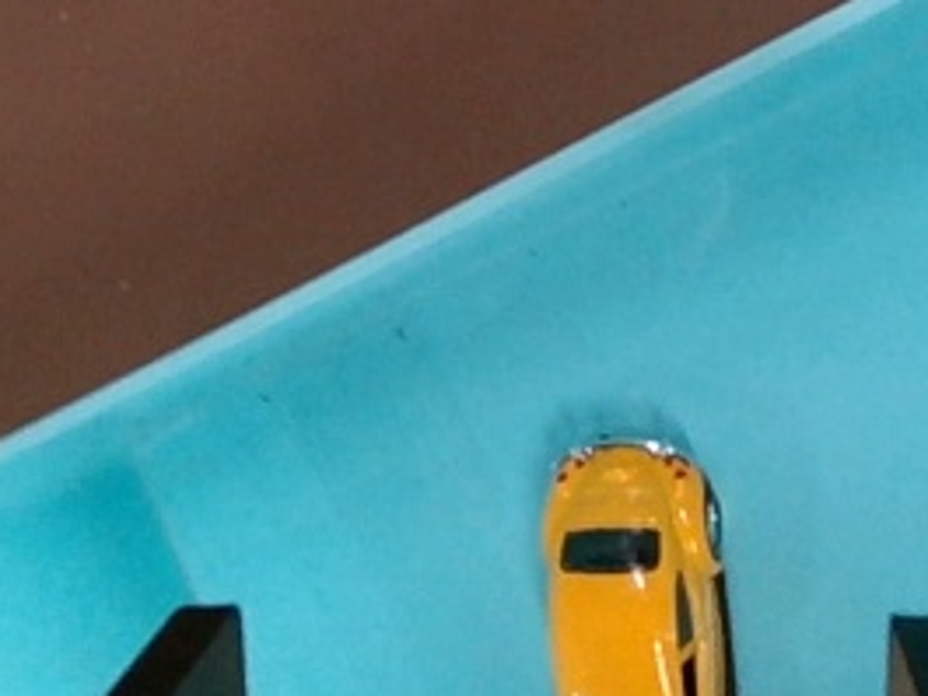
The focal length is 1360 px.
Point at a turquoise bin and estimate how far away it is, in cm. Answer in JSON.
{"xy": [922, 271], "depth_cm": 34.9}
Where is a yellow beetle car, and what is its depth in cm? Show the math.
Position in the image: (635, 526)
Opposite edges: (554, 646), (731, 626)
Span in the image = √((731 - 554)² + (646 - 626)²) = 178 px
Actual span ≈ 4.7 cm
Distance = focal length · actual span / span in the image = 1360 · 4.7 / 178 = 35.9 cm
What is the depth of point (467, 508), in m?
0.389
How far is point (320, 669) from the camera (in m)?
0.405
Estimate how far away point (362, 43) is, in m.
0.380
